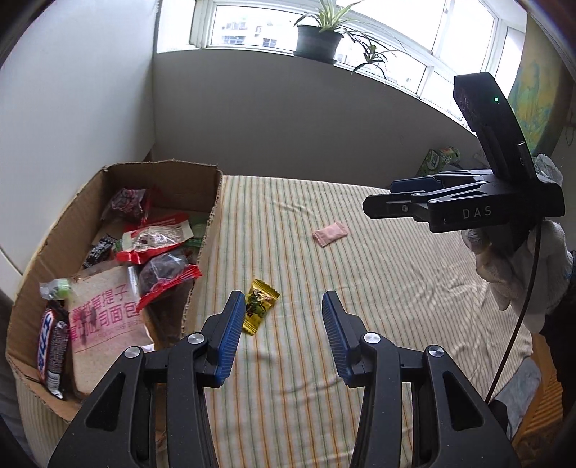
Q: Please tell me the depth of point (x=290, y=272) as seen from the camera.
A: The camera is 22.9 cm from point (x=290, y=272).
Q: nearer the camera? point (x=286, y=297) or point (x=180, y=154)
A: It looks like point (x=286, y=297) is nearer.
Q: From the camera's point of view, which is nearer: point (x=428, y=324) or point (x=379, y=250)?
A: Pretty sure it's point (x=428, y=324).
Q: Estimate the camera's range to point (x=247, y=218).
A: It's about 26.8 cm away.
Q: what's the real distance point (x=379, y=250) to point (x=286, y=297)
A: Best guess: 14.9 cm.
